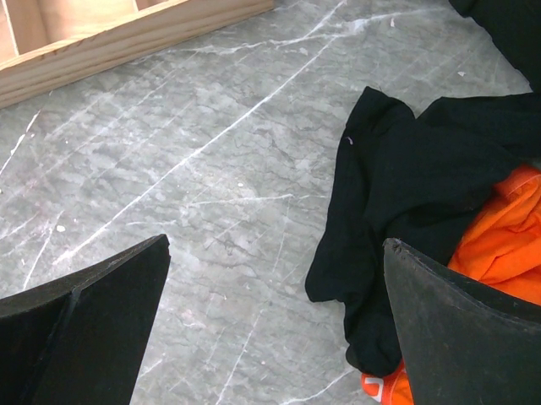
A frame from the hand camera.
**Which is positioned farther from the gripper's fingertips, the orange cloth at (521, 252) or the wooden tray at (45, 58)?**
The wooden tray

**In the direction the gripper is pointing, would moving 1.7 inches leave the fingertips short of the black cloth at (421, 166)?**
Yes

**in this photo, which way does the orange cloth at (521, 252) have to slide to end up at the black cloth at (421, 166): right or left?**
Left

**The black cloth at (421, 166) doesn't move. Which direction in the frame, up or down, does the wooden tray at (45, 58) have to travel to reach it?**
Down

